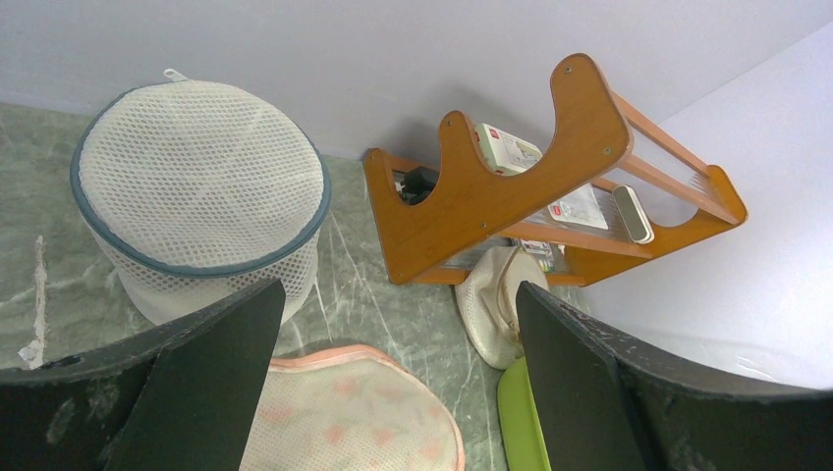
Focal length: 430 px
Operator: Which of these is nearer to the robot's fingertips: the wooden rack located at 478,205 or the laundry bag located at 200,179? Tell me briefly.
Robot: The nearer one: the laundry bag.
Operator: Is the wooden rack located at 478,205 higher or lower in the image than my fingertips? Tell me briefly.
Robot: In the image, the wooden rack located at 478,205 appears higher than the fingertips.
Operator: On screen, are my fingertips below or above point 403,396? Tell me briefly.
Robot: The fingertips appear above point 403,396 in the photo.
